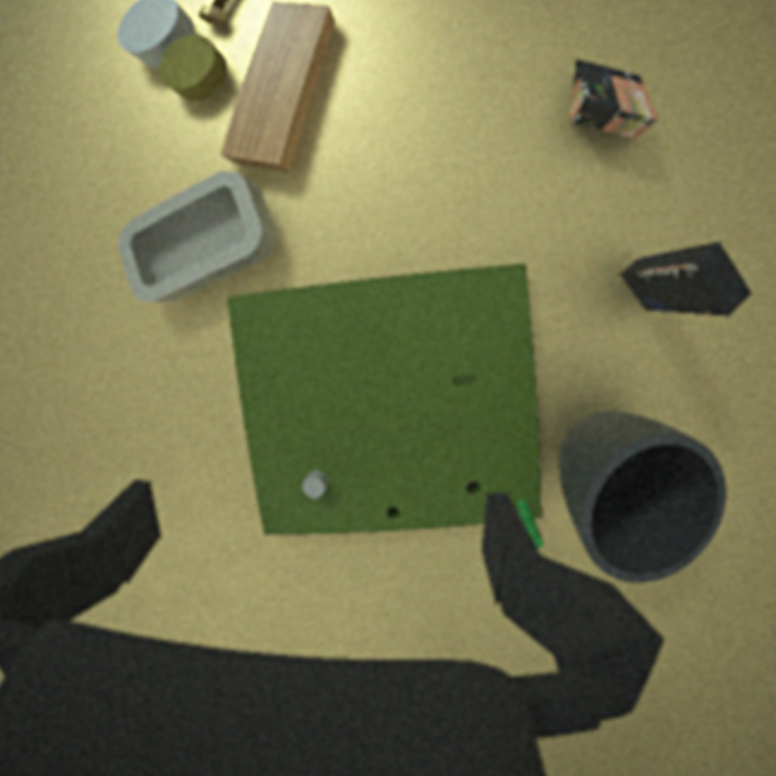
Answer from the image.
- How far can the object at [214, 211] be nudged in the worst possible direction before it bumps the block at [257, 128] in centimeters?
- 0.9 cm.
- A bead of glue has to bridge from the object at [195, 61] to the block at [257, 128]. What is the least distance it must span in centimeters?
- 2.3 cm.
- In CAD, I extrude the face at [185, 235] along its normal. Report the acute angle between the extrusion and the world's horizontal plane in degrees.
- 89°.
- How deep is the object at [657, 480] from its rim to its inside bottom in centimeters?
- 8.0 cm.
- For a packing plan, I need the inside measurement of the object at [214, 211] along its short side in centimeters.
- 3.3 cm.
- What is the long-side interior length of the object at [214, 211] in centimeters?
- 7.0 cm.
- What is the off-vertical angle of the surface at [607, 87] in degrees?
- 51°.
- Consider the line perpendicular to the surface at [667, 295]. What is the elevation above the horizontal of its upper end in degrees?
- 0°.
